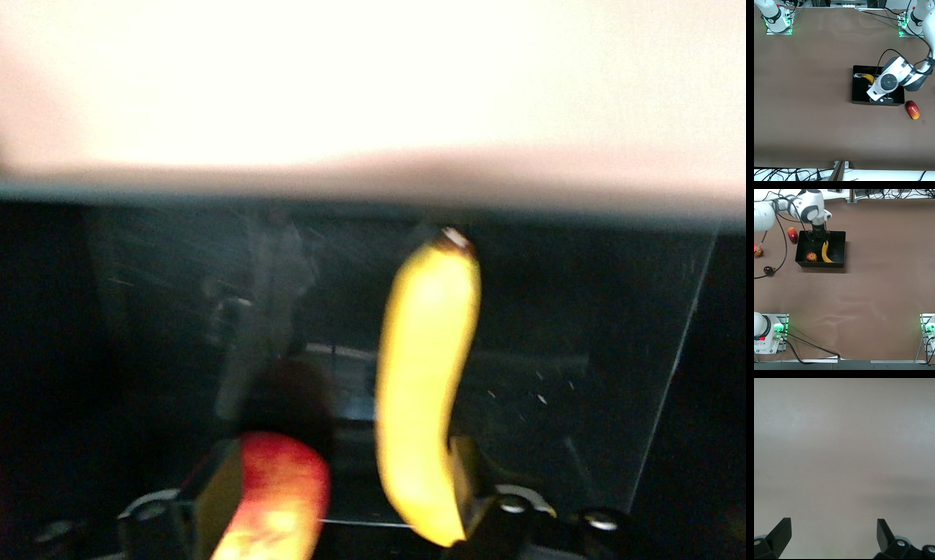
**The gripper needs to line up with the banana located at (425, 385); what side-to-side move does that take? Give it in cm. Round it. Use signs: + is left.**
-3

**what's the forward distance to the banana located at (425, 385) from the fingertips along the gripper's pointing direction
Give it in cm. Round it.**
4

